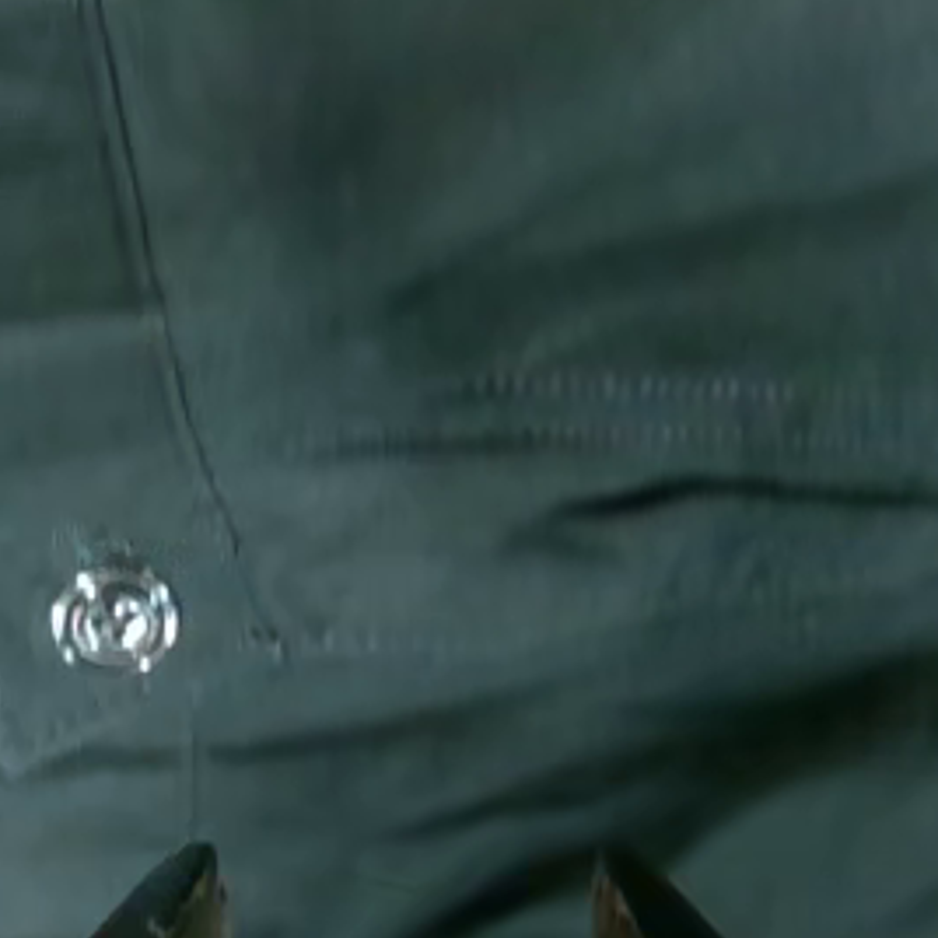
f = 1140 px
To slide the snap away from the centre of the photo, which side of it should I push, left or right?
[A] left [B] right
[B]
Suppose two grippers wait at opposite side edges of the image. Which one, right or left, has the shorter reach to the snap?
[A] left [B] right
[A]
